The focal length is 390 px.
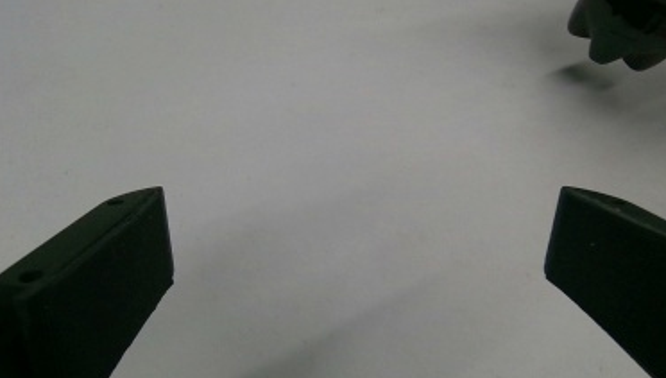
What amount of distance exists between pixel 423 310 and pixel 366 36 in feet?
0.598

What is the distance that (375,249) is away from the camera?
0.176m

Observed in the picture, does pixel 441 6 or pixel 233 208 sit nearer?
pixel 233 208

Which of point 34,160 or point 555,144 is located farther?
point 555,144

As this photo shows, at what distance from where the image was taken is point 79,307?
62 mm

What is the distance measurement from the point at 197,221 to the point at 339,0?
195 millimetres

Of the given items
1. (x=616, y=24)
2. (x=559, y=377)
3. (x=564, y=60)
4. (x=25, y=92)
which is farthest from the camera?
(x=564, y=60)

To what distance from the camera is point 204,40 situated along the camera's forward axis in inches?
9.18

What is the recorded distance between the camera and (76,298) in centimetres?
6.1

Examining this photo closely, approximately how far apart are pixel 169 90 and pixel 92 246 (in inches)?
6.36

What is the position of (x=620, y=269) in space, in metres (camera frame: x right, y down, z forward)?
(0.057, 0.016, 0.076)

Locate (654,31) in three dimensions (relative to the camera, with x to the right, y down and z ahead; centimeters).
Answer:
(18.5, -9.1, 22.4)

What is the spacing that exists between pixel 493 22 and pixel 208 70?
215 mm

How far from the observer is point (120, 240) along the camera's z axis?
0.072 m

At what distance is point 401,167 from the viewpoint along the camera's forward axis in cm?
20.4

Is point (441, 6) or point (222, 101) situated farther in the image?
point (441, 6)

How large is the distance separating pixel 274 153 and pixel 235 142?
0.020m

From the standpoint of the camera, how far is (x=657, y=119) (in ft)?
0.863

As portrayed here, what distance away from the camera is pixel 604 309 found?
0.080m

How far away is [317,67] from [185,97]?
0.079 meters

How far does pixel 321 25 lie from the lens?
0.260m

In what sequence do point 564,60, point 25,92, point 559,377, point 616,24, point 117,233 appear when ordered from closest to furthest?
point 117,233 < point 559,377 < point 25,92 < point 616,24 < point 564,60

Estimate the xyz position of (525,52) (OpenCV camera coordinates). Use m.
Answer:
(0.138, -0.098, 0.280)
